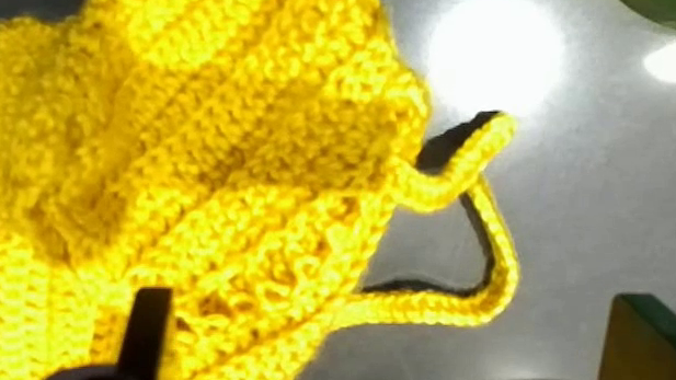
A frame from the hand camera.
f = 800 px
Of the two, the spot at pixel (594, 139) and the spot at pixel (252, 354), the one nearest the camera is the spot at pixel (252, 354).
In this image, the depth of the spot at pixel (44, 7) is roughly 28.5 centimeters.
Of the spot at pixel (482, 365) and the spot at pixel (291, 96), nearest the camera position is the spot at pixel (291, 96).
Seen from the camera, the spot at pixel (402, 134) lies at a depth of 25.6 centimeters.
